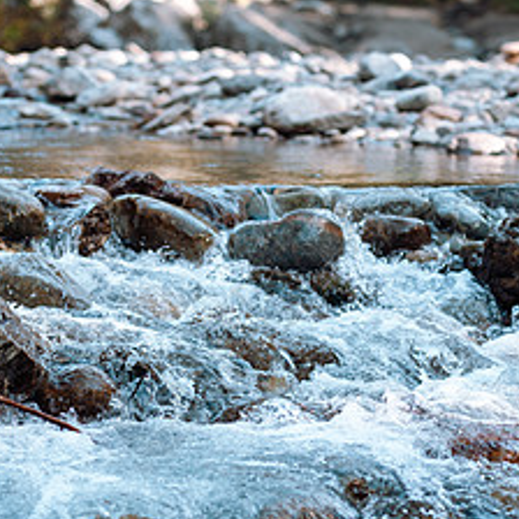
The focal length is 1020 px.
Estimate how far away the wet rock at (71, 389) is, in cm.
375.1
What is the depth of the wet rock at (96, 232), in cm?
539.8
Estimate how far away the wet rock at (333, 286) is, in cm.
531.6
